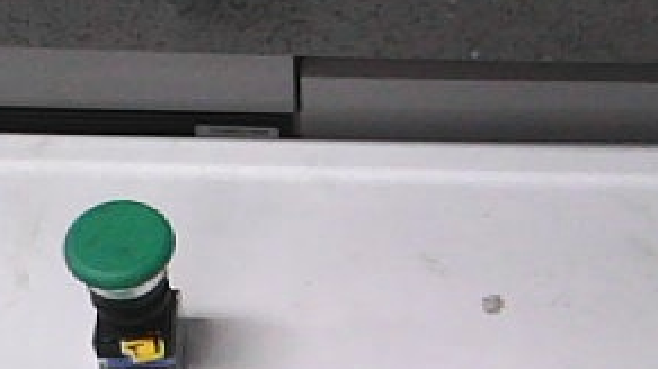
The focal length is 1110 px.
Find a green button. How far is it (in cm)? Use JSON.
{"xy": [120, 244], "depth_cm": 38.7}
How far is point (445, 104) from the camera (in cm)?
51.7
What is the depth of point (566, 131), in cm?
52.5
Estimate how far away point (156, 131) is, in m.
0.537
